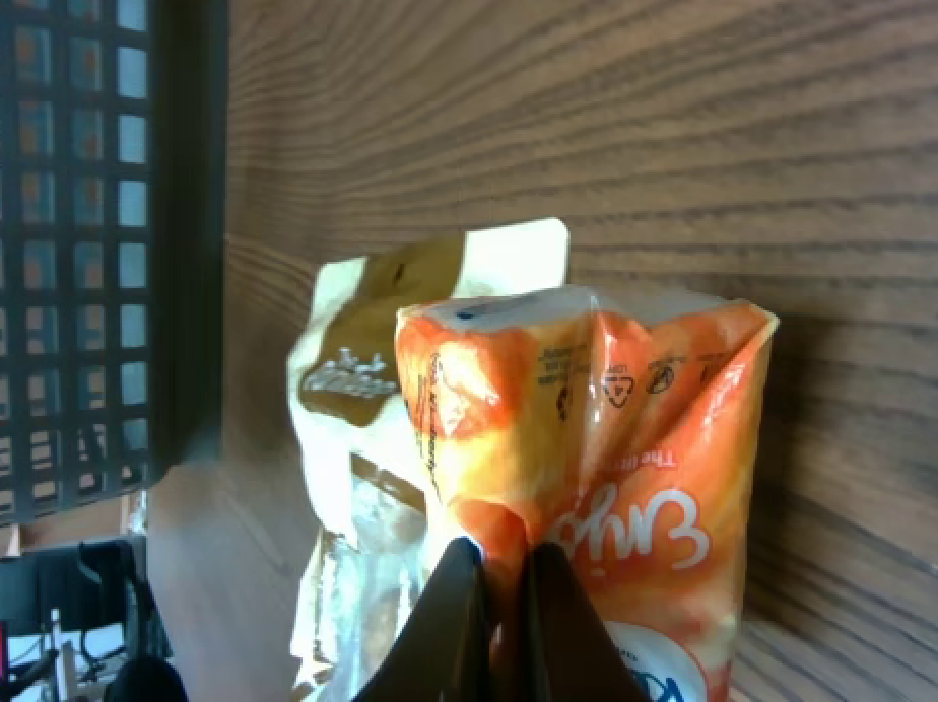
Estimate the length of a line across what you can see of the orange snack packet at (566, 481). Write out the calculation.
Real size ≈ 4.9 cm
Edges: (424, 463), (748, 505)
Size in the image = sqrt((748 - 424)^2 + (505 - 463)^2) = 327 px
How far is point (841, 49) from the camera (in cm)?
10.9
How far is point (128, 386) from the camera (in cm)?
39.8
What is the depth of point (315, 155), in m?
0.294
